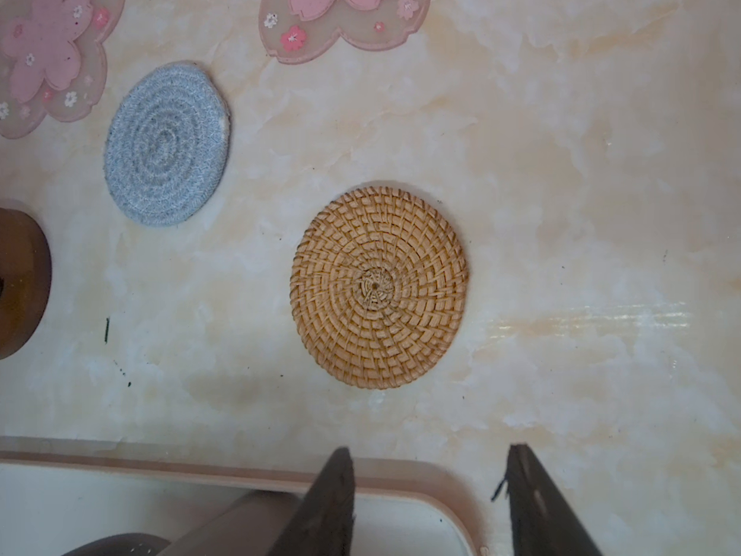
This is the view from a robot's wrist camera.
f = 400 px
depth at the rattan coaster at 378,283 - 22.7 centimetres.
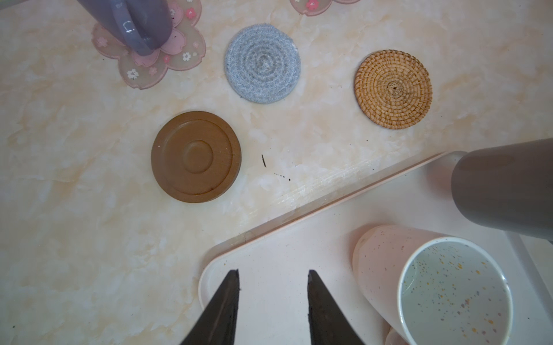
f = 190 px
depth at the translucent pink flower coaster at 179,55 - 26.7 centimetres.
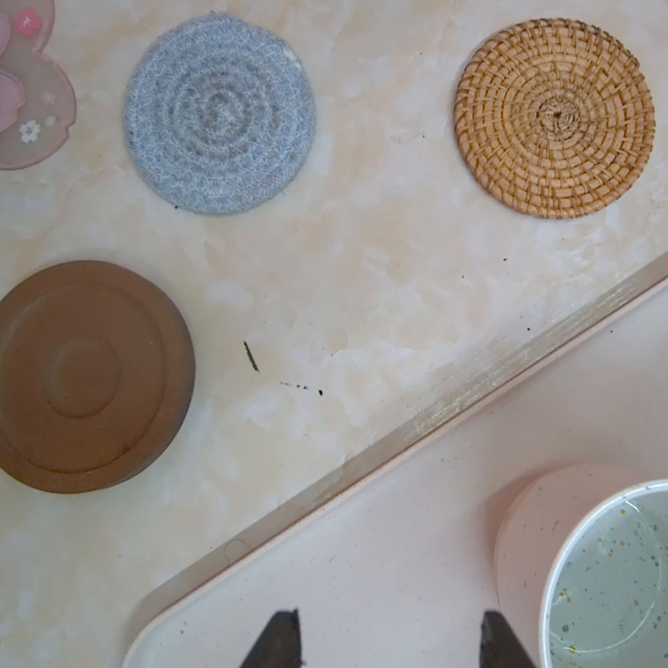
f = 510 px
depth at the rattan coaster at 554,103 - 27.7 centimetres.
